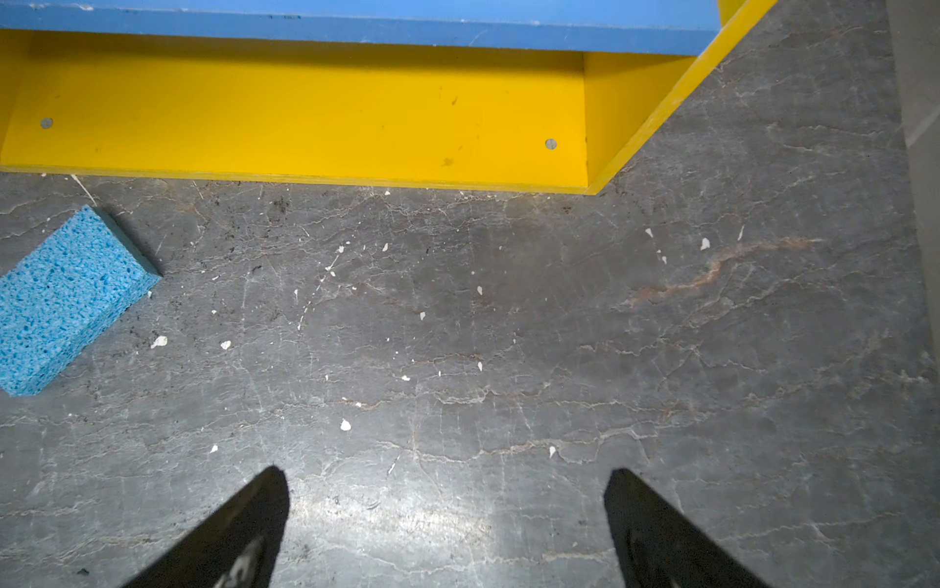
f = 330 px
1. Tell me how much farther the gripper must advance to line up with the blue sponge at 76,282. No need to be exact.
16 centimetres
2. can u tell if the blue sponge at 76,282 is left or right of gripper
left
